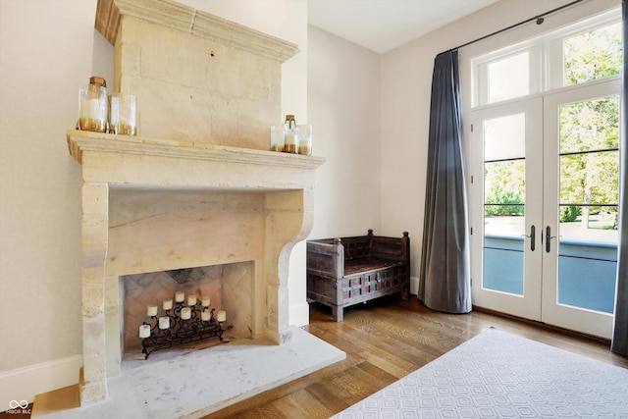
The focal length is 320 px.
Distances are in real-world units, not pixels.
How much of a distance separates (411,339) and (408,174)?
215cm

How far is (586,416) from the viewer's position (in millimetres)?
1798

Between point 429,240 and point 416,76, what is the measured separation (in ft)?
6.90

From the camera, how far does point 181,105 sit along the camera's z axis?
2.13 m

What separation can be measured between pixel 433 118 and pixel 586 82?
4.51 feet

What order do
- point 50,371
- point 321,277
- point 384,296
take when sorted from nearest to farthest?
1. point 50,371
2. point 321,277
3. point 384,296

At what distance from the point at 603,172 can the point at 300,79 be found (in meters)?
2.78

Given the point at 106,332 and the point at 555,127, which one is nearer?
the point at 106,332

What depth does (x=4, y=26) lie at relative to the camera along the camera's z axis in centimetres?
183

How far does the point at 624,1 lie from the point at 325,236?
11.0 ft

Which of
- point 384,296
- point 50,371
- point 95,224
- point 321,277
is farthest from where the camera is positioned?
point 384,296

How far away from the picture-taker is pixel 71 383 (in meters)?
2.01

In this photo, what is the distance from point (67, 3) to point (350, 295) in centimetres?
317

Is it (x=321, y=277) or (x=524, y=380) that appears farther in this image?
(x=321, y=277)

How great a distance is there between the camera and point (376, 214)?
4.51 meters

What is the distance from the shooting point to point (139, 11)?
75.6 inches

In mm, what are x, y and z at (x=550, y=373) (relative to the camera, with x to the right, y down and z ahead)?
(1640, 1134, 2240)

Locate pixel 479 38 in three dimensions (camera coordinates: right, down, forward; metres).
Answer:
(1.79, -1.84, 3.50)

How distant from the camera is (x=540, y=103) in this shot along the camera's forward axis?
3.12 meters

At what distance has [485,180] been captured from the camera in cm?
354

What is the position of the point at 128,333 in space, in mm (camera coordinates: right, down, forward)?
(-1415, 941, 2463)

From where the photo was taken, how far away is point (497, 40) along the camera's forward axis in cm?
338

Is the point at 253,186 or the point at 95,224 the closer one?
the point at 95,224
